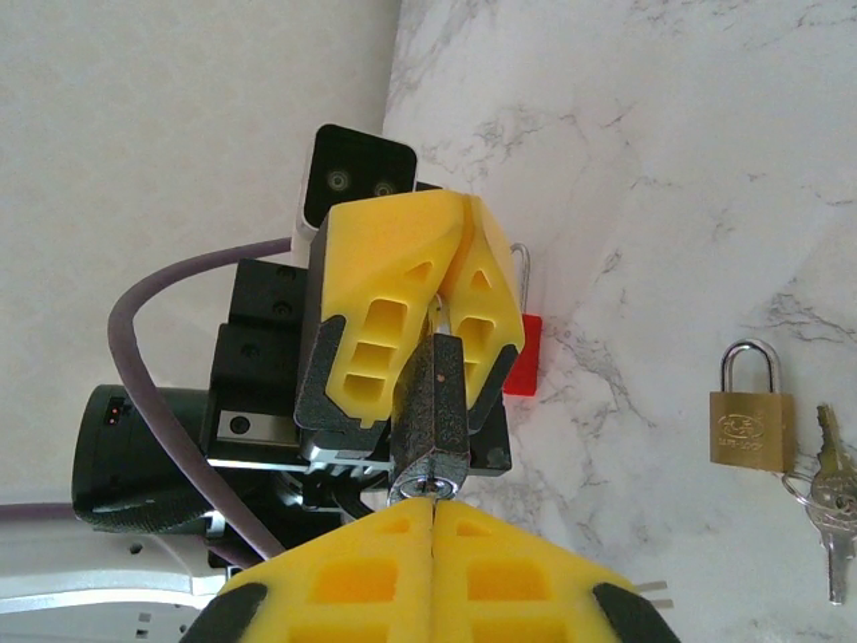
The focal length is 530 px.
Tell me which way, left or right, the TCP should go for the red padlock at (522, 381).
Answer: Right.
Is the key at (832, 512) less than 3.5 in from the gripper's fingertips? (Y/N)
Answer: N.
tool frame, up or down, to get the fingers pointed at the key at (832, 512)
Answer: Down.
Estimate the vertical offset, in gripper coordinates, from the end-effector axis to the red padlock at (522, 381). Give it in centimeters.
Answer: 7.7 cm down.
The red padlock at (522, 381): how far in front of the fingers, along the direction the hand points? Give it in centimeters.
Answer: 18.2 cm.
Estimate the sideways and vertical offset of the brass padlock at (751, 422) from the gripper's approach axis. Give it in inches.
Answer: 4.0 in right and 1.0 in down.
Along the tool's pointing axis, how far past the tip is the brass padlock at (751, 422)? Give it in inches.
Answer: 2.7 in.
